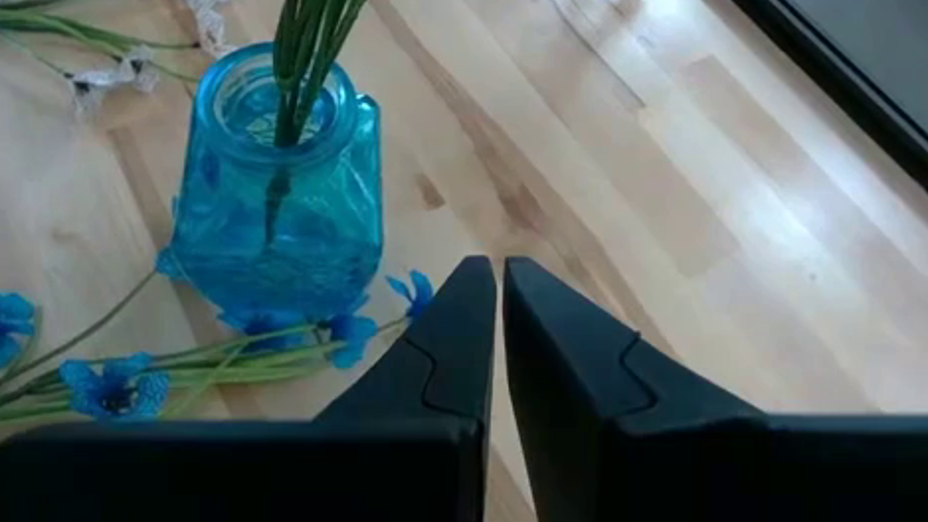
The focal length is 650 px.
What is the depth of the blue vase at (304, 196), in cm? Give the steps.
True size ≈ 6.3 cm
Edges: (185, 170), (380, 214)
Size in pixels = √((380 − 185)² + (214 − 170)²) = 200 px
Depth = focal length × true size ÷ size in pixels = 650 × 6.3 ÷ 200 = 20.5 cm
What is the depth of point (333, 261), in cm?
21.0
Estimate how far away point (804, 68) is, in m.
0.428
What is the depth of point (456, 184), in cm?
33.3
